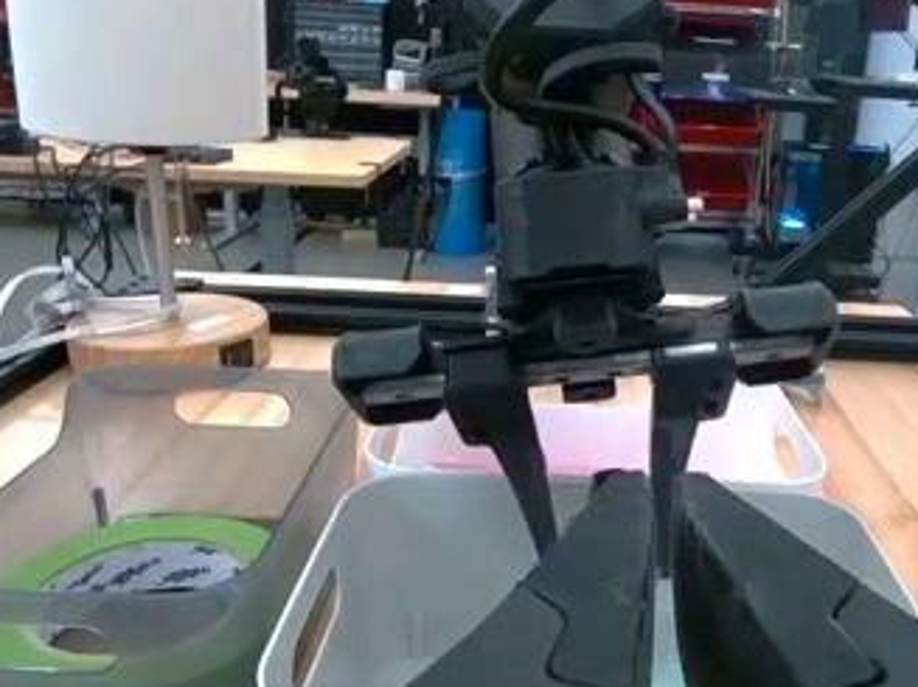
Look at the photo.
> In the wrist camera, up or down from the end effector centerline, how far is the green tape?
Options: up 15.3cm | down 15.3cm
down 15.3cm
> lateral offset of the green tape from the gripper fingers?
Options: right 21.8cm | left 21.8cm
left 21.8cm
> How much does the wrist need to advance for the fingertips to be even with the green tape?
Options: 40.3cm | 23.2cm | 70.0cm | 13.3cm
23.2cm
